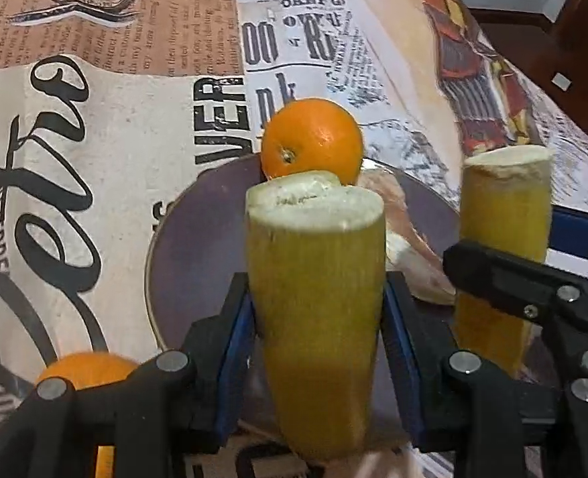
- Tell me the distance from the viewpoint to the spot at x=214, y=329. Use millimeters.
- 96 millimeters
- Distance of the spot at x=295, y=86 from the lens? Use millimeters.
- 315 millimeters
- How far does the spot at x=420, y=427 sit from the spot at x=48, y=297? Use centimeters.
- 20.4 centimeters
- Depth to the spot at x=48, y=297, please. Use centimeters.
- 19.8 centimeters
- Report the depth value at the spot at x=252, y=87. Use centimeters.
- 31.4 centimeters
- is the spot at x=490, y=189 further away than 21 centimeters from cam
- no
